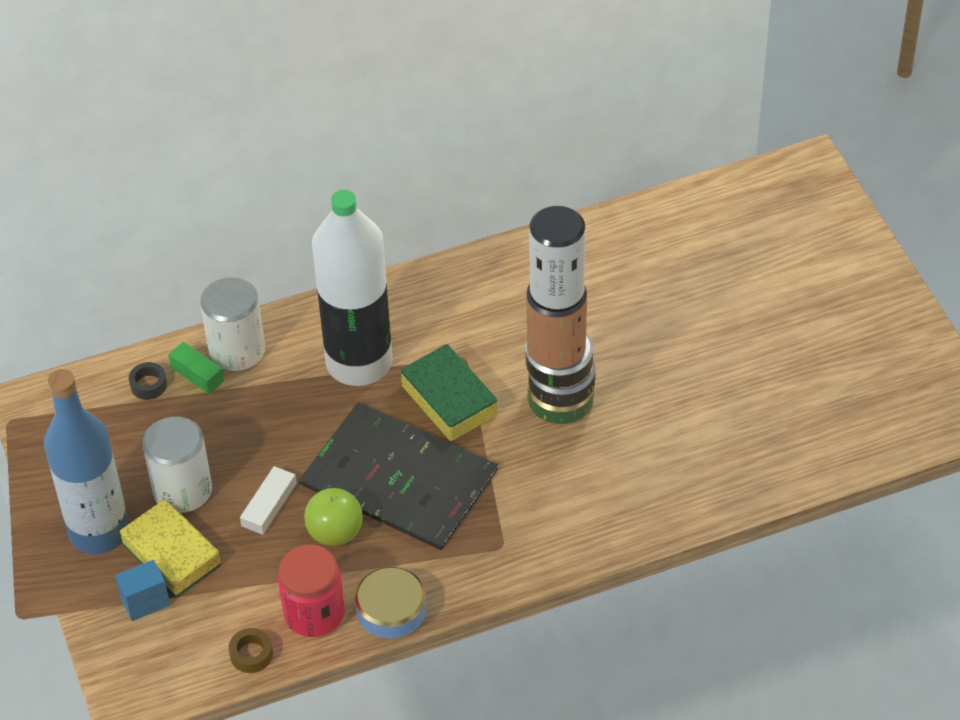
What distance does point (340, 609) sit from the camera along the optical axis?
2.928m

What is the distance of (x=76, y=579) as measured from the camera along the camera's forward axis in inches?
118.09

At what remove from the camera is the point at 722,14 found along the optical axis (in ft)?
11.509

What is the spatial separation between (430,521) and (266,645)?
10.44 inches

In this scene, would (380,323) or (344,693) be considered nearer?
(380,323)

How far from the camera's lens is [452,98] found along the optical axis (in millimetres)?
3432

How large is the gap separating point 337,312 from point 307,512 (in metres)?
0.258

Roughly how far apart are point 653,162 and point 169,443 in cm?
103.6

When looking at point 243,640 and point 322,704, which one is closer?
point 243,640

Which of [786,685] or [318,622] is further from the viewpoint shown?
[786,685]

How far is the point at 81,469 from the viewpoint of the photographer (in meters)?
2.885

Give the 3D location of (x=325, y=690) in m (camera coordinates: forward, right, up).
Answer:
(3.820, -0.241, -0.515)

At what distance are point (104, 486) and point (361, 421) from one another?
1.198 feet

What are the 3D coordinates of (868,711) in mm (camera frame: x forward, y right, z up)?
(3776, 598, -541)

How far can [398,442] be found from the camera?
3.107 m

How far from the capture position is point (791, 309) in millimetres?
3242

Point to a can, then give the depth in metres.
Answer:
(177, 463), 2.974 metres

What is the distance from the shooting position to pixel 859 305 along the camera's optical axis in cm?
324.4
